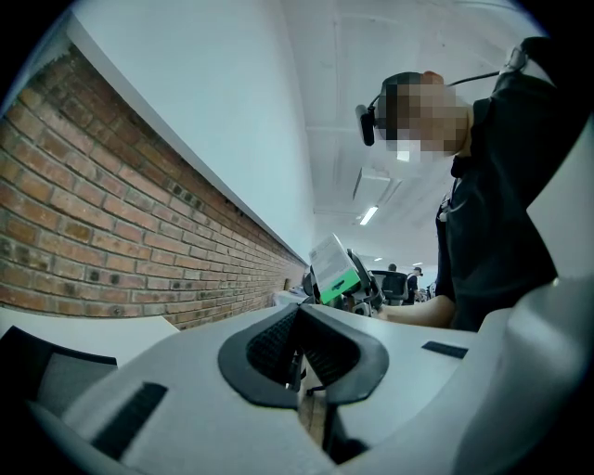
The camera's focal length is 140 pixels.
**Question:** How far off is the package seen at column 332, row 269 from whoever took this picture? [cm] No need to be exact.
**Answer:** 24 centimeters

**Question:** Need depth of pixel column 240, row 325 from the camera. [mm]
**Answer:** 74 millimeters

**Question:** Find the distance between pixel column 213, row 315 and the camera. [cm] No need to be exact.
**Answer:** 78 centimeters

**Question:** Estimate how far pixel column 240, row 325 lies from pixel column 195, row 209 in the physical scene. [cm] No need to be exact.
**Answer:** 75 centimeters

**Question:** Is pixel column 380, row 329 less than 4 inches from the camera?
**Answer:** yes

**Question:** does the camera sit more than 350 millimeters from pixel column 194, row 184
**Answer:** yes

